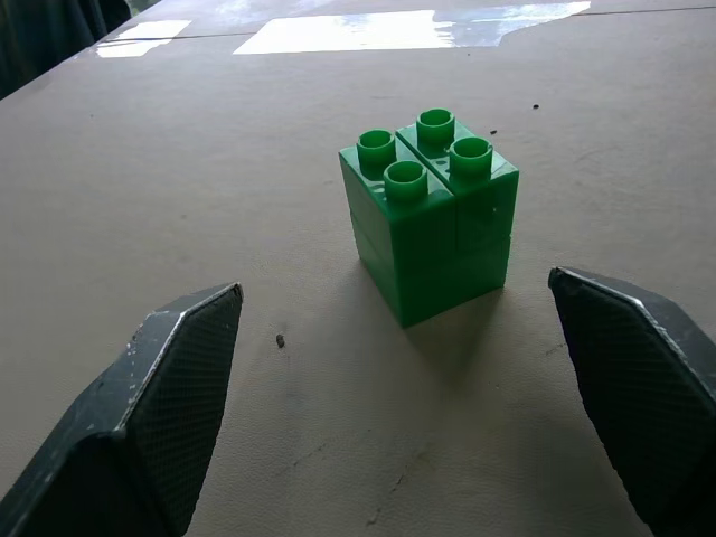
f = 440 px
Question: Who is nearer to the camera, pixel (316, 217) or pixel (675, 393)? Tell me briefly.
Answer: Pixel (675, 393), I think.

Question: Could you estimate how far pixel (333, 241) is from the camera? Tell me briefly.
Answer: Depth: 149 millimetres.

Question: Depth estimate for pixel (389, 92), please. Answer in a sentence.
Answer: The camera is 222 millimetres from pixel (389, 92).

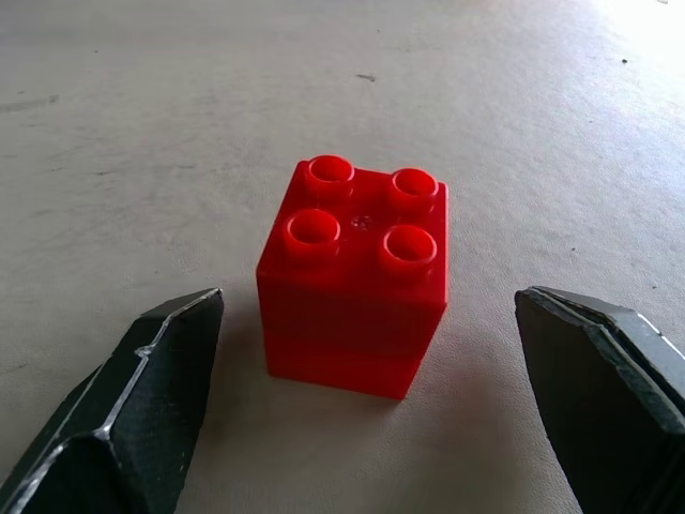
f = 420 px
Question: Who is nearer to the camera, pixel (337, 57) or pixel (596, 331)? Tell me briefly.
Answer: Pixel (596, 331), I think.

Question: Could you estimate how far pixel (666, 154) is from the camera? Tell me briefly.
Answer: Depth: 160 millimetres.

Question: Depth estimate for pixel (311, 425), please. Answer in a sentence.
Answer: The camera is 91 millimetres from pixel (311, 425).

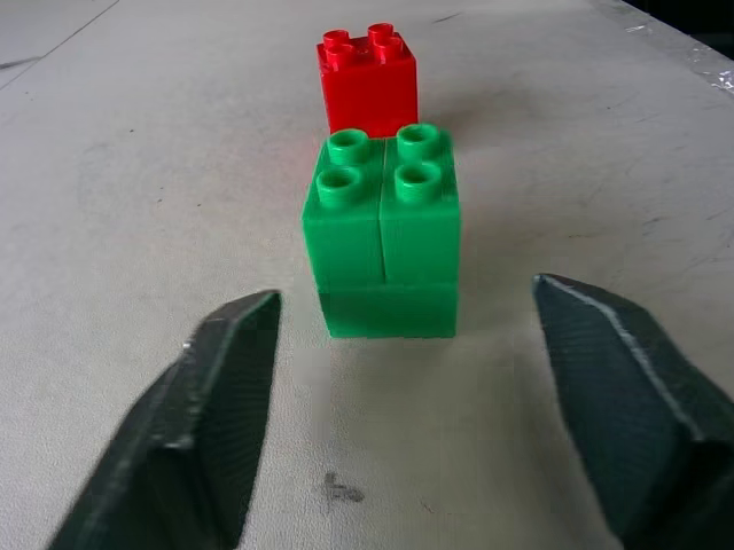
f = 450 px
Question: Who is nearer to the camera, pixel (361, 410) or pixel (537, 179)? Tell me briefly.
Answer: Pixel (361, 410), I think.

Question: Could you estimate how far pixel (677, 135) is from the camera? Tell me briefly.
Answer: Depth: 165 millimetres.

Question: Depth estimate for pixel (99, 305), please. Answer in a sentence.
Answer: The camera is 136 millimetres from pixel (99, 305).

